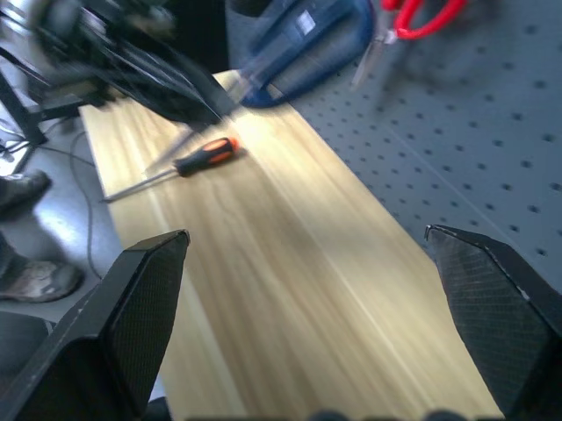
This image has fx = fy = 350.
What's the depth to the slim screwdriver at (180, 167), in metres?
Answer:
0.425 metres
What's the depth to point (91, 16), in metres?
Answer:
0.180 metres
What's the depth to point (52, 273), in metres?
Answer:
0.926 metres
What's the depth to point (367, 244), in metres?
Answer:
0.380 metres
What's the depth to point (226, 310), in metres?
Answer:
0.324 metres
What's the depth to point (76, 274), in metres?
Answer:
0.952 metres
